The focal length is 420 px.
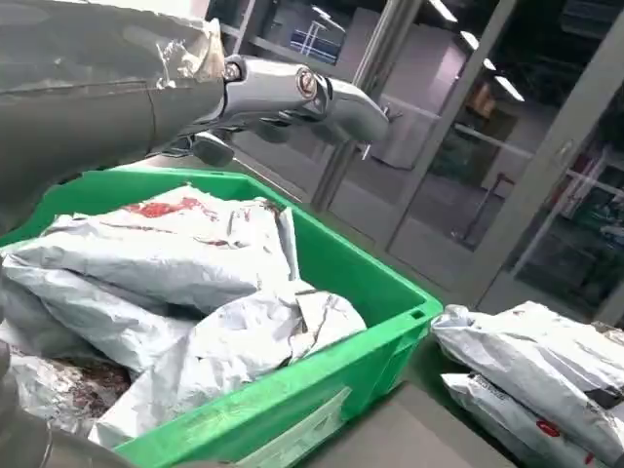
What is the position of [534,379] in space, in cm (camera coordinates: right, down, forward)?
(19.2, 12.6, 36.9)

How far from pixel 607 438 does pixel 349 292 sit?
0.224 meters

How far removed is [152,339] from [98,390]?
3.9 cm

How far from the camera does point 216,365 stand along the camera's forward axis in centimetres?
19.8

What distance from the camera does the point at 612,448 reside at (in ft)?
1.055

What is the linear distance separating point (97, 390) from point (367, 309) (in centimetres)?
23.5

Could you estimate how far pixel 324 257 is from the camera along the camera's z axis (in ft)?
1.344

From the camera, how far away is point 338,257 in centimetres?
40.1

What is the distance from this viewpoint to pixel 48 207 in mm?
311

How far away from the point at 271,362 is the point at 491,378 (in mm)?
273

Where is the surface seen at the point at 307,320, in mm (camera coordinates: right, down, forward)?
(-3, 46, 220)

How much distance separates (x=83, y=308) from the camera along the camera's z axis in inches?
9.06

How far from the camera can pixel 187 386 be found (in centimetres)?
19.1

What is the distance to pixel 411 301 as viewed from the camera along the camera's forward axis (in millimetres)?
362

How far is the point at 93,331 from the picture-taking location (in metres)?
0.231

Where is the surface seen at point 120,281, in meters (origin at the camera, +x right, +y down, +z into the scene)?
(-0.117, 0.029, 0.248)
